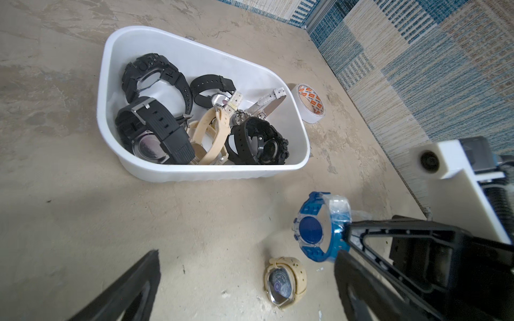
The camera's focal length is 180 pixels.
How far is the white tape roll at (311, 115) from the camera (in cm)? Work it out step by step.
True span ~ 9.6 cm
Opposite edges: (301, 83), (316, 121)
Span in the image = sqrt((316 - 301)**2 + (121 - 83)**2) = 41 px
Depth = focal length * true span / span in the image = 180 * 9.6 / 41 = 42.1 cm
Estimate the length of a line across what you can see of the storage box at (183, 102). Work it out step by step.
True span ~ 24.8 cm
Opposite edges: (97, 106), (292, 97)
Span in the image = sqrt((292 - 97)**2 + (106 - 97)**2) = 195 px
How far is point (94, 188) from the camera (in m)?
0.17
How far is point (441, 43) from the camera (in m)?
0.45
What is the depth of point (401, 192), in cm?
49.8
